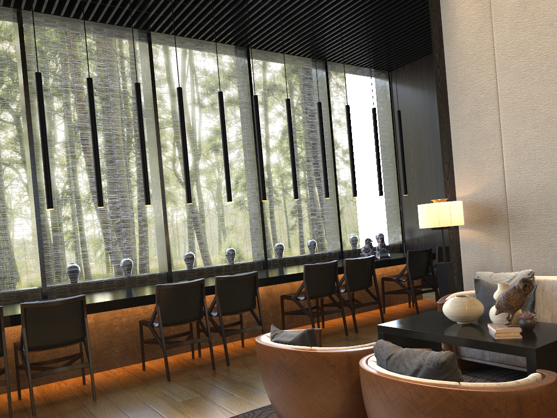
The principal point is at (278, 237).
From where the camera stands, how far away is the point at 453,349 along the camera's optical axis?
3.66m

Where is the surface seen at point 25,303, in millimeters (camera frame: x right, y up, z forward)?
(-1878, -493, 3572)

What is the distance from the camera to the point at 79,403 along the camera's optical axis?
373cm

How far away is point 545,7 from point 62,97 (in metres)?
5.02

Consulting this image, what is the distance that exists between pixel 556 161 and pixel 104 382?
4.13 m

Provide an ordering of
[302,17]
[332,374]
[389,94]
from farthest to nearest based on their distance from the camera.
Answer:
[389,94] > [302,17] > [332,374]

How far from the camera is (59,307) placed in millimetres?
3693

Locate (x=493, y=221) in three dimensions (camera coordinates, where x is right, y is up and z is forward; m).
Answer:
(1.84, 0.14, 4.11)

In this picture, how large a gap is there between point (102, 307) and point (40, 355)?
71cm

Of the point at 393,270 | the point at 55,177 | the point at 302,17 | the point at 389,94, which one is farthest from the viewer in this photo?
the point at 389,94

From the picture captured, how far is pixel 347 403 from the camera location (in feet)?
7.78

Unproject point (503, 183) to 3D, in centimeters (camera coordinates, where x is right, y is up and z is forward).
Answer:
(188, 45, 401)

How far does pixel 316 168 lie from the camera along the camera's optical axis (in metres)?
7.82

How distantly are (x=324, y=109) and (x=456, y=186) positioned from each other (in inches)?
159

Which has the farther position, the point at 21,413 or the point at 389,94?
the point at 389,94

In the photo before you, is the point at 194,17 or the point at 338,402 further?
the point at 194,17

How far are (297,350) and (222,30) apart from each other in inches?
210

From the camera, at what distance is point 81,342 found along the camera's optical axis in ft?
13.8

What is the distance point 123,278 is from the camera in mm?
6022

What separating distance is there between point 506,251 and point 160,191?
13.7 ft

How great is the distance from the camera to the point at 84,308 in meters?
3.82

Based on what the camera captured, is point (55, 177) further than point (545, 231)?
Yes

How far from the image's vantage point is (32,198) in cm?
552
